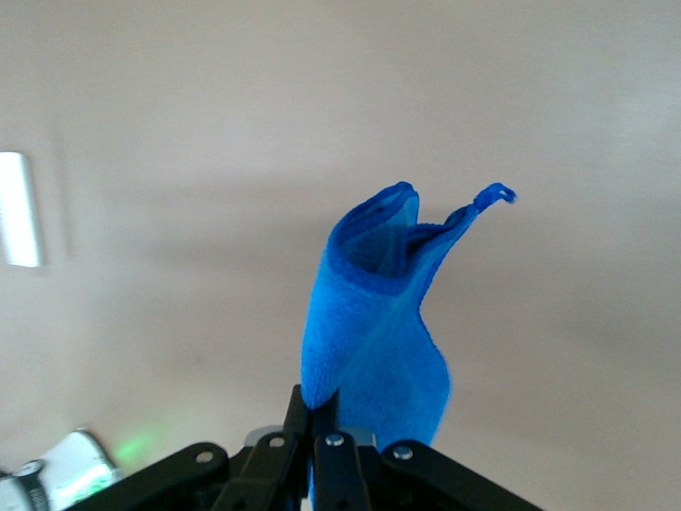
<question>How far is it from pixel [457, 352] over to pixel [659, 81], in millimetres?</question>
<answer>Approximately 331 mm</answer>
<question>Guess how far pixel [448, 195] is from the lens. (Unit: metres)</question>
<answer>Approximately 0.46 m</answer>
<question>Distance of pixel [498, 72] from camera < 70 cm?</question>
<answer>Yes</answer>
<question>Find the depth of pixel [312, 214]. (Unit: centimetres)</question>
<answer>Approximately 55 cm</answer>
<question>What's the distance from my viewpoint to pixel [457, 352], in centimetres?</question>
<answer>Approximately 49 cm</answer>
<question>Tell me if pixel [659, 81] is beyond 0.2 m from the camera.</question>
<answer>Yes</answer>
